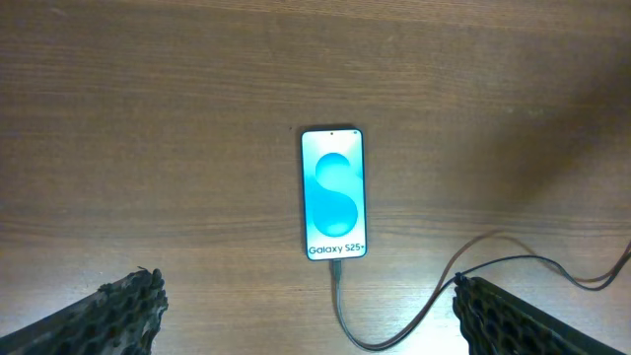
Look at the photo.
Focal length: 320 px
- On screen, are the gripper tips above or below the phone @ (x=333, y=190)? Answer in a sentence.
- In the picture, the gripper tips are below the phone @ (x=333, y=190).
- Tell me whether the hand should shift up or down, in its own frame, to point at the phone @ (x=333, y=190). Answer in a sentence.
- In the gripper's frame, the vertical direction toward the phone @ (x=333, y=190) is down.
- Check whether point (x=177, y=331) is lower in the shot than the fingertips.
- Yes.
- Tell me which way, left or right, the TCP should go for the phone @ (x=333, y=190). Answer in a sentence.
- To line up with the phone @ (x=333, y=190), the gripper must shift right.
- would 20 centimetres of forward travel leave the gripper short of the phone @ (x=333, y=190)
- yes
